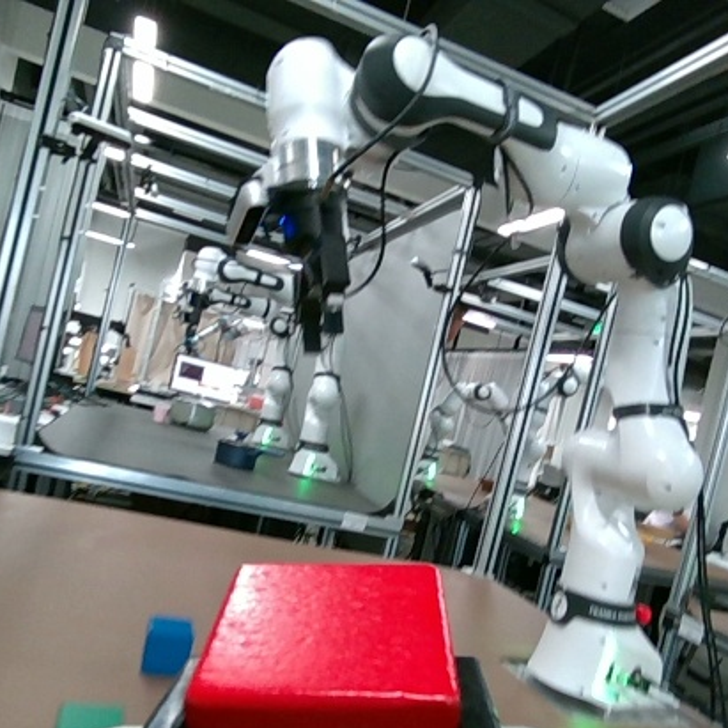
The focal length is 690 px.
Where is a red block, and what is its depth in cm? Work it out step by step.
Position in the image: (323, 698)
Edge pixels: (186, 707), (459, 707)
Size in the image = 459 - 186 = 273 px
True size ≈ 5.1 cm
Distance = focal length × true size / size in the image = 690 × 5.1 / 273 = 12.9 cm
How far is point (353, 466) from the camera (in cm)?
272.2
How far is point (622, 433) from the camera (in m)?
0.96
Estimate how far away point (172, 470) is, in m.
2.14
